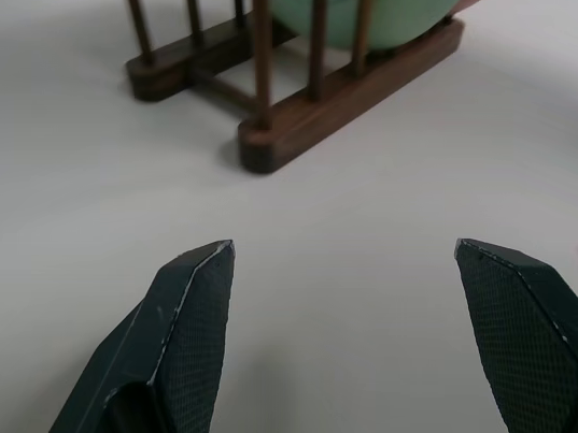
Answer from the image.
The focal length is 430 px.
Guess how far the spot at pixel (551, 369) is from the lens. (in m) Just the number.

0.064

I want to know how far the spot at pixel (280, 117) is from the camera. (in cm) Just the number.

22.7

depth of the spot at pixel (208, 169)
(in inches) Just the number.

9.1

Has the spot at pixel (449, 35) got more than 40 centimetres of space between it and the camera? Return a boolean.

False

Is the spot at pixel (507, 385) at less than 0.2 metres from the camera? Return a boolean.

True

